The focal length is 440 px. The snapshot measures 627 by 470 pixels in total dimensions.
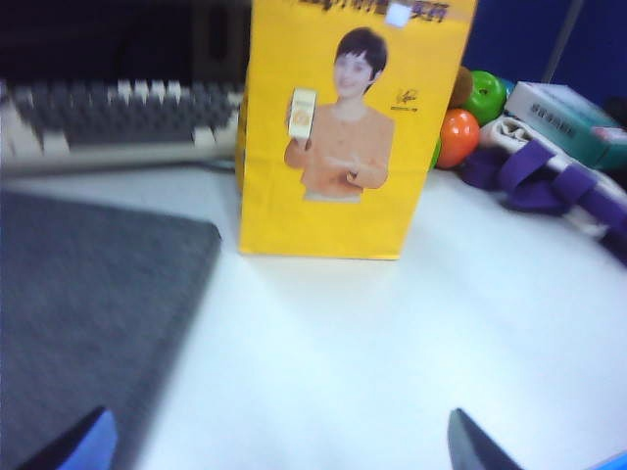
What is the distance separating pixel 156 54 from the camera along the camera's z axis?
1.820ft

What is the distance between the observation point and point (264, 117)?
320mm

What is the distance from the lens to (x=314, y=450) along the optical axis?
250 millimetres

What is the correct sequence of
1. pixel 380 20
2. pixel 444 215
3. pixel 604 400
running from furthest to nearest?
pixel 444 215
pixel 604 400
pixel 380 20

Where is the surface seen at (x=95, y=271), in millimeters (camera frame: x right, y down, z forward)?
(-156, 24, 308)

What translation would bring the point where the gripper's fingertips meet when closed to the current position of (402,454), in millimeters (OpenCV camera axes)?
(55, 88, 162)

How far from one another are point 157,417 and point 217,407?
0.033m

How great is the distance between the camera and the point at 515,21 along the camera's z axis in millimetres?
789

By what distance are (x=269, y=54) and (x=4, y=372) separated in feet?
0.795

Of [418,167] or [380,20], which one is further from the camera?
[418,167]

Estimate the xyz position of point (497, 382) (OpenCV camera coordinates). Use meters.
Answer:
(0.122, 0.102, 0.312)

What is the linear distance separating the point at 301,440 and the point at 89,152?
352 millimetres

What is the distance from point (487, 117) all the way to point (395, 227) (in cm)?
30.1

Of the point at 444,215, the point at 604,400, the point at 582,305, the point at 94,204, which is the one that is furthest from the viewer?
the point at 444,215

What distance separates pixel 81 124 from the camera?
0.462 m

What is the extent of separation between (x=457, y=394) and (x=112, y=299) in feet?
0.773

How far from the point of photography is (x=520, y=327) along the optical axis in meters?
0.363

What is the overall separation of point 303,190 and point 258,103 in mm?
78

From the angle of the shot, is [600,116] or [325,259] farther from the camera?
[600,116]

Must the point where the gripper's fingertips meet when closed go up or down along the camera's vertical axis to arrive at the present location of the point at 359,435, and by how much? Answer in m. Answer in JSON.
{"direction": "down", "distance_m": 0.079}

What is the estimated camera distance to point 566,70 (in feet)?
2.840

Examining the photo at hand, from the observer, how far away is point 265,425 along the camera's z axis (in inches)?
10.19

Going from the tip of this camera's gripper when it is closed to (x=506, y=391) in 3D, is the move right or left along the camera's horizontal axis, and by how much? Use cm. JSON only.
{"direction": "right", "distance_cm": 13.6}

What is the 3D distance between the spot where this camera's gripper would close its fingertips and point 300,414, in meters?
0.186

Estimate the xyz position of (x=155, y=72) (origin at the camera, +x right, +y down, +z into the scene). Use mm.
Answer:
(-211, -207, 567)

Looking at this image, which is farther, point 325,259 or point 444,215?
point 444,215

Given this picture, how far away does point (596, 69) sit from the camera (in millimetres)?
813
